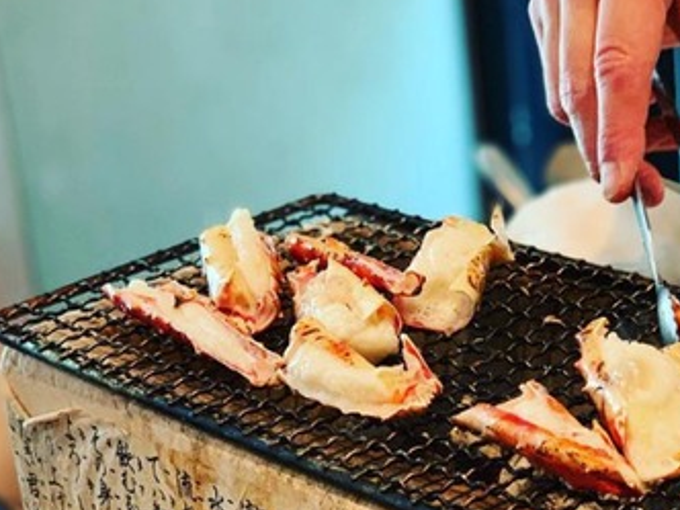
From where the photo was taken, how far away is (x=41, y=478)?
115 cm

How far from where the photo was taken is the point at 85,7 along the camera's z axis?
3.26 feet

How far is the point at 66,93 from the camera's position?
100cm

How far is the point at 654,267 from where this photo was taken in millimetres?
975

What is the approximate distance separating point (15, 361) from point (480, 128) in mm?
375

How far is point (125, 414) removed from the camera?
3.51ft

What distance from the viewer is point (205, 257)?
1.04 metres

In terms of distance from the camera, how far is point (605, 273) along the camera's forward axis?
1025 millimetres

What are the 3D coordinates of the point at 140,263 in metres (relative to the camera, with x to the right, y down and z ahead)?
(-0.13, 0.01, 1.06)

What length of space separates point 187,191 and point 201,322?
98 millimetres

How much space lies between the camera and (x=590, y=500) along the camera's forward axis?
34.5 inches

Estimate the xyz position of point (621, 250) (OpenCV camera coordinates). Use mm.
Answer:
(182, -3, 994)

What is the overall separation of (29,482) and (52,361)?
4.8 inches

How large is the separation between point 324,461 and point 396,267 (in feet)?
0.49

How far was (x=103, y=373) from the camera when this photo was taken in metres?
1.07

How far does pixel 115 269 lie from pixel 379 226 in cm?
19

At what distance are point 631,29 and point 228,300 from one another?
0.33 meters

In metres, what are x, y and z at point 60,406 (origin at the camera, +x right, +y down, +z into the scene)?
(-0.20, 0.11, 1.11)
